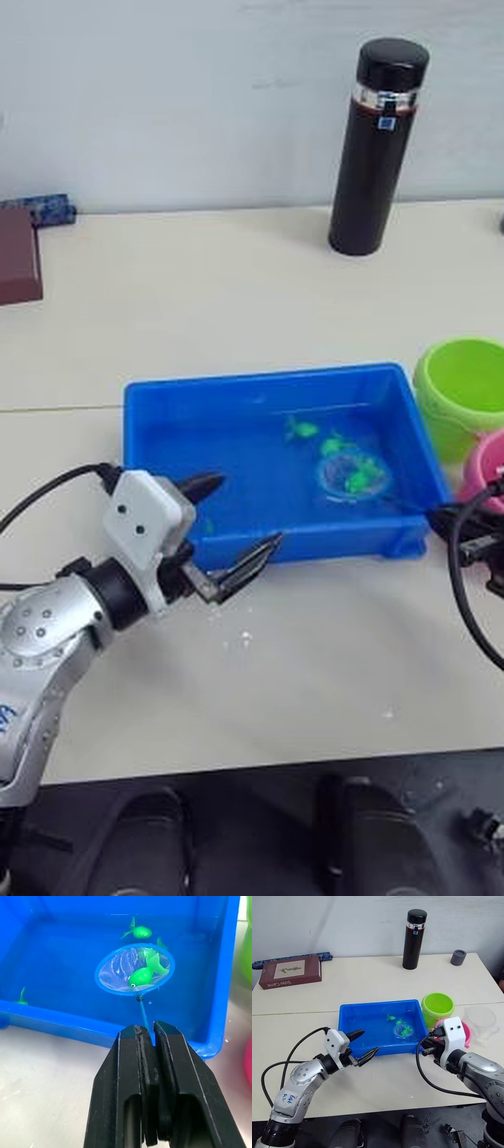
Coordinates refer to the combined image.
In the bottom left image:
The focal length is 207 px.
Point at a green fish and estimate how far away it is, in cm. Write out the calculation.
Pixel: (140, 977)
Edges: (128, 978), (159, 959)
Size in pixels = sqrt((159 - 128)**2 + (978 - 959)**2) = 36 px
Actual size ~ 3.5 cm
Depth = focal length * actual size / size in pixels = 207 * 3.5 / 36 = 20.1 cm
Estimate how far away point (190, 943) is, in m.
0.249
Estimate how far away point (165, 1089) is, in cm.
6.2
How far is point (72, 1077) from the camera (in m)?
0.215
